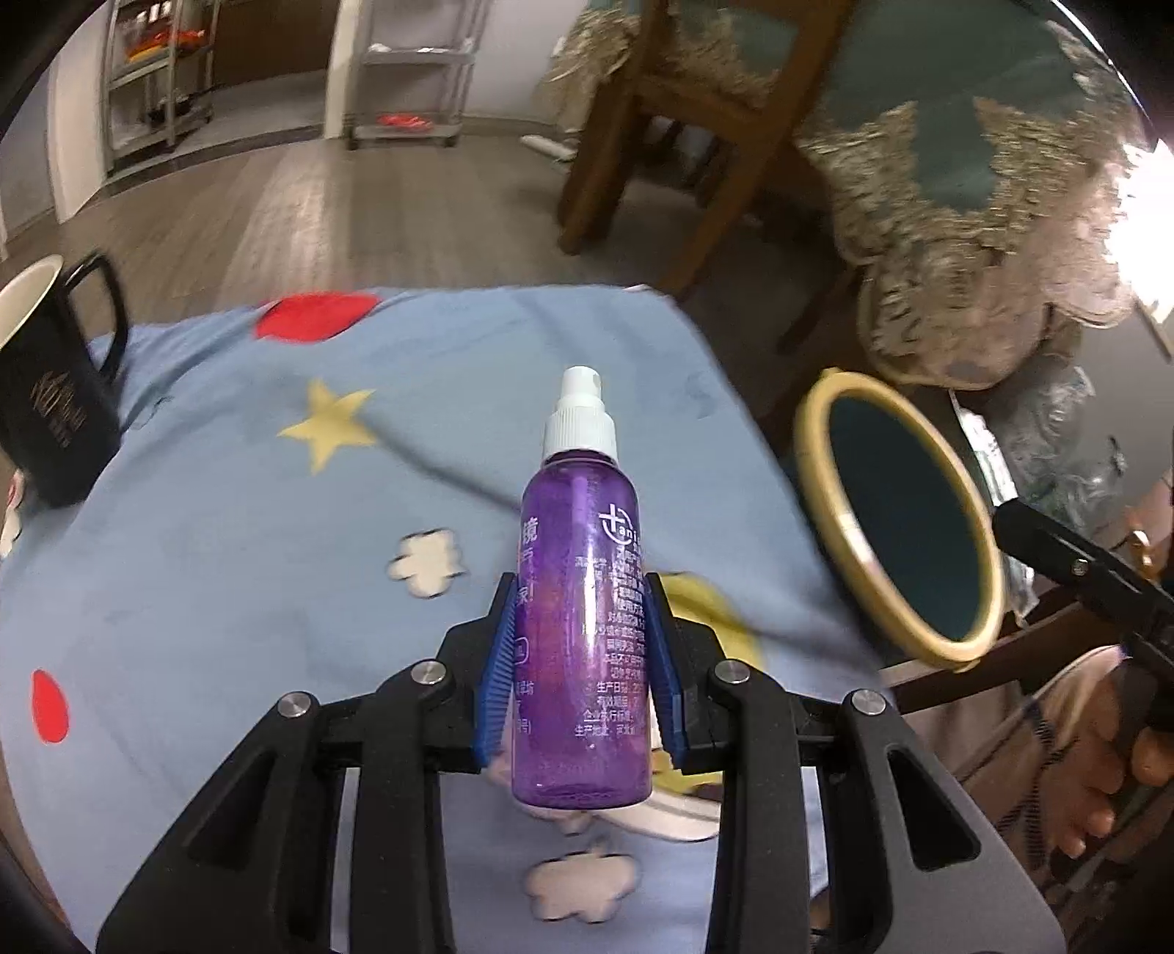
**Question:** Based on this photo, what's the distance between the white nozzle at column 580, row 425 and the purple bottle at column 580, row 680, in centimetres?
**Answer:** 7.0 cm

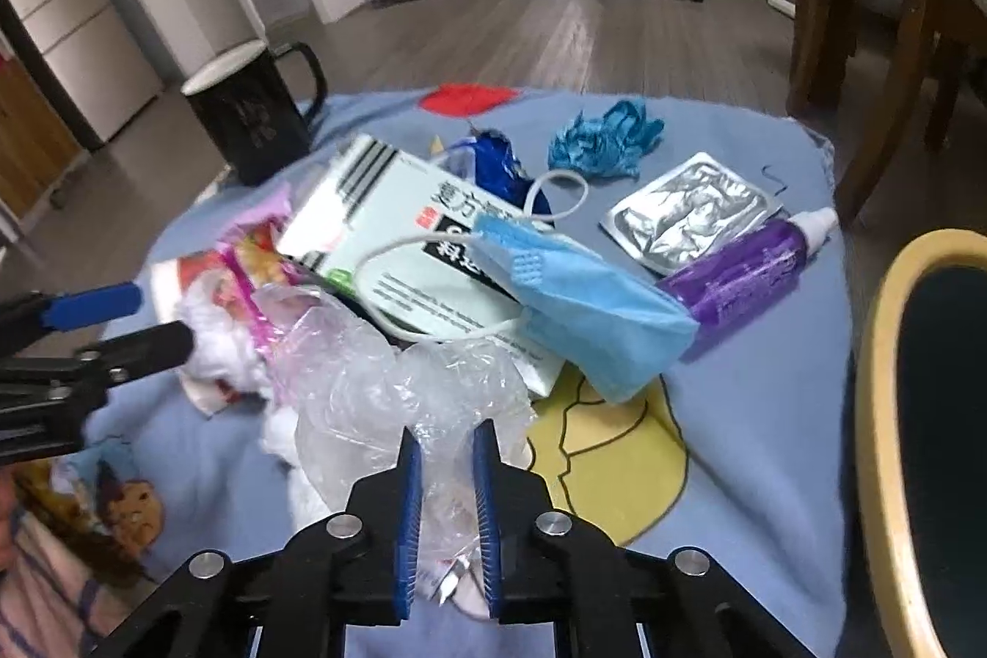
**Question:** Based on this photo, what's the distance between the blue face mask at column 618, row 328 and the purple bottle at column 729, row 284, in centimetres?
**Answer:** 6.5 cm

